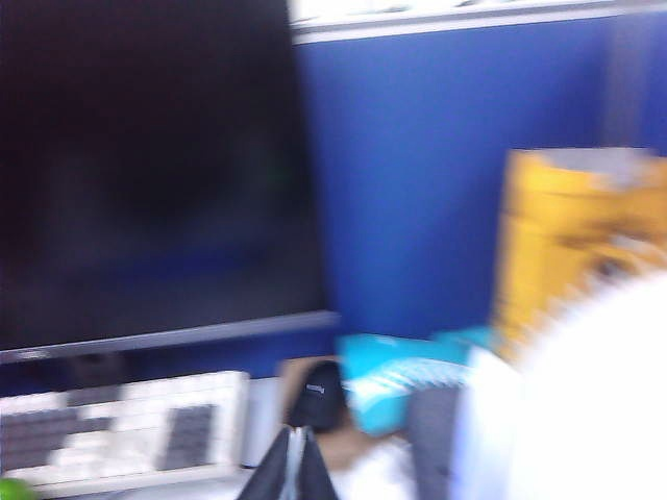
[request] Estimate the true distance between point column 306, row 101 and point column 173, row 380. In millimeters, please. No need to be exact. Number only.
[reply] 398
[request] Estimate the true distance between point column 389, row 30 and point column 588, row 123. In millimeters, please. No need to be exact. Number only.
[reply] 260
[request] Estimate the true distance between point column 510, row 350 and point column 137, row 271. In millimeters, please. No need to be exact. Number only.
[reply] 405
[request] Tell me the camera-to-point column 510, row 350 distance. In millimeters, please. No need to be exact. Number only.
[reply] 537
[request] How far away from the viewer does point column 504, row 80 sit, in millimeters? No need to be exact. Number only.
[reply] 525
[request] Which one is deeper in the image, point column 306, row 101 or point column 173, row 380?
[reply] point column 173, row 380
